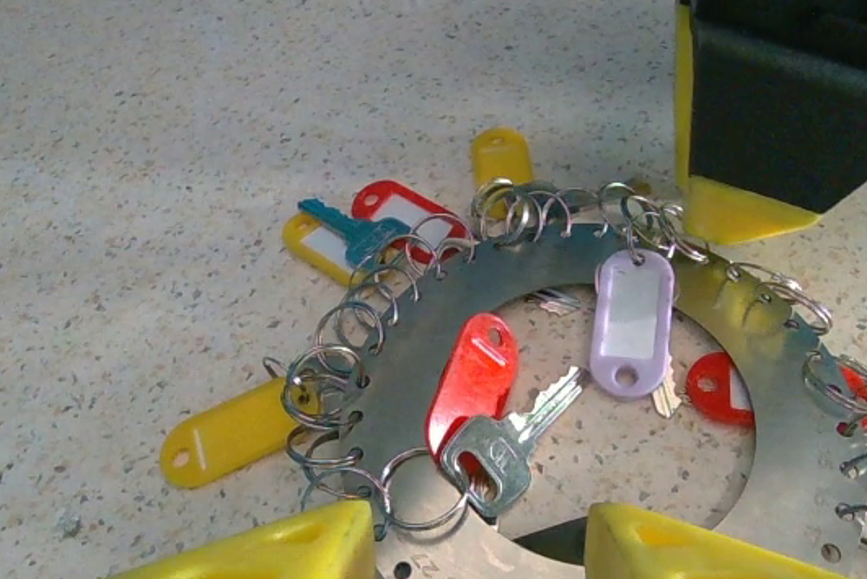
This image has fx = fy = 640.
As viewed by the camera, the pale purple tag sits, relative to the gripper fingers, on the right.
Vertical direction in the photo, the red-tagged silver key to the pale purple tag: up.
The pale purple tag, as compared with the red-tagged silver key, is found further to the right in the image.
